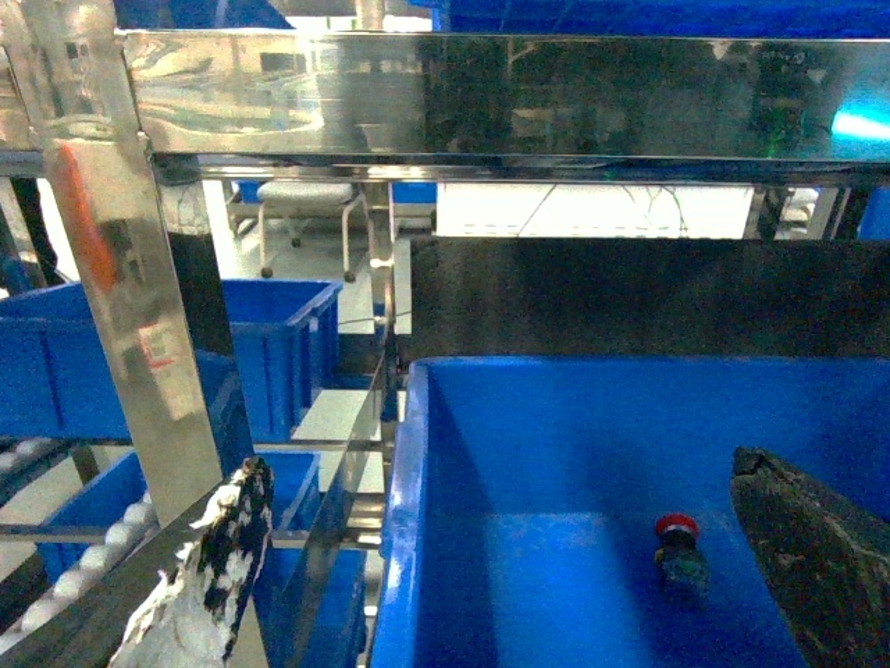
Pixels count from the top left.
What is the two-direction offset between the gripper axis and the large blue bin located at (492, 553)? The gripper should go 1.0 inches to the right and 13.7 inches down.
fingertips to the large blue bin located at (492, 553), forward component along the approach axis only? About 10.4 inches along the axis.
